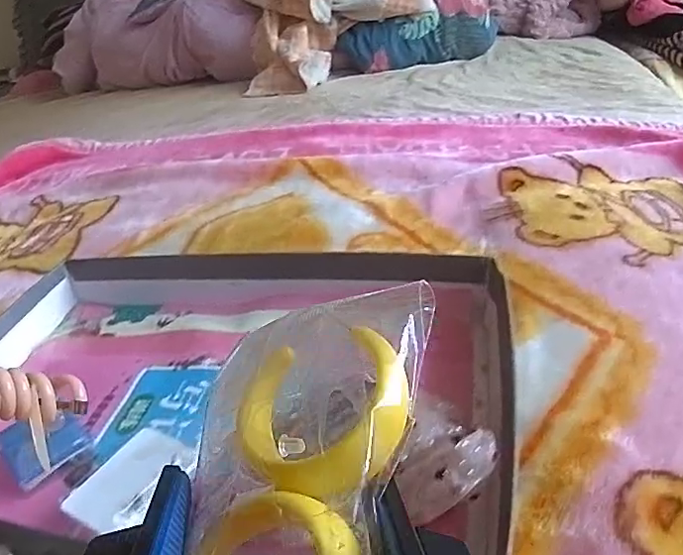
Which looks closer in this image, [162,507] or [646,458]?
[162,507]

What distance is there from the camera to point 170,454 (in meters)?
0.261

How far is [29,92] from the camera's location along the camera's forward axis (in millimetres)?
1713

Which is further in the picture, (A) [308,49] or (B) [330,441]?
(A) [308,49]

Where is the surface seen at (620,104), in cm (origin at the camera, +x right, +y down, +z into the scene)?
(42.8, -26.9, 83.7)

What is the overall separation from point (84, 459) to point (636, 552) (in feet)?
0.851

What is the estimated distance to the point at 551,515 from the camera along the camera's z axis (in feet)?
0.749

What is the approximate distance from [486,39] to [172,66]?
68.7cm

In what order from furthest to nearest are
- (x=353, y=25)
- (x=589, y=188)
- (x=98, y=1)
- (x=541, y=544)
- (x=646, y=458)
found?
(x=98, y=1), (x=353, y=25), (x=589, y=188), (x=646, y=458), (x=541, y=544)

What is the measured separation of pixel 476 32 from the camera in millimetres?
1160

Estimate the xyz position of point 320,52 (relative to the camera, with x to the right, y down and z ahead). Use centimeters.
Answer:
(-3.3, -44.0, 113.1)

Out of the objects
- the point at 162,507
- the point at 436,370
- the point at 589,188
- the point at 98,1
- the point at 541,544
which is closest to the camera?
the point at 162,507

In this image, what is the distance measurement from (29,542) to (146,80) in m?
1.327

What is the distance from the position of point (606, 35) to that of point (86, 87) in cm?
142.6

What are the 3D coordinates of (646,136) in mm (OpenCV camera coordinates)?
(357, -169, 633)

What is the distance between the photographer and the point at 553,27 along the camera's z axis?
1445 millimetres

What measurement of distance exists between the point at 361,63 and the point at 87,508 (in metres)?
1.079

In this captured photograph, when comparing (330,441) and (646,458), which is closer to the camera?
(330,441)

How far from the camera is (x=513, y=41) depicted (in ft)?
4.623

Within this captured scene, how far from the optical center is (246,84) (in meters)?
1.209

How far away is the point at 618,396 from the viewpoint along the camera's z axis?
0.284 meters

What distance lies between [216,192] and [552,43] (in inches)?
44.19

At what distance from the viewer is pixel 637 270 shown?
0.393 meters
